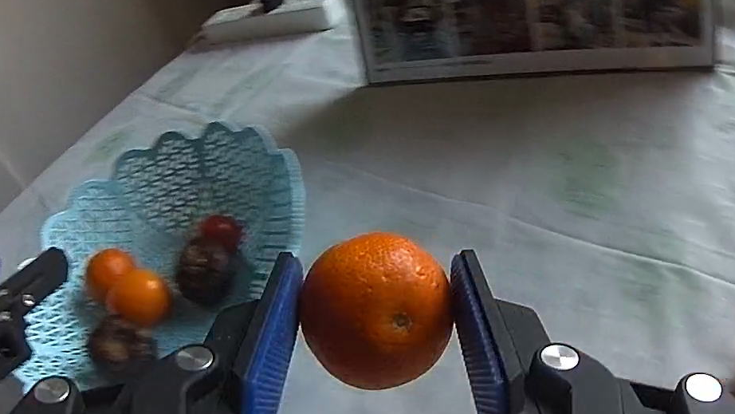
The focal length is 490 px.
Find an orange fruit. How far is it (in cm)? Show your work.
Location: (374, 295)
Edges: (305, 338), (448, 284)
Size in the image = sqrt((448 - 305)^2 + (338 - 284)^2) = 153 px
True size: about 3.6 cm
Depth = focal length * true size / size in the image = 490 * 3.6 / 153 = 11.5 cm
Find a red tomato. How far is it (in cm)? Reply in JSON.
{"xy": [219, 226], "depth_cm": 29.1}
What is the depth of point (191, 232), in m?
0.32
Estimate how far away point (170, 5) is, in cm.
85.7
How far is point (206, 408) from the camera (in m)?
0.07
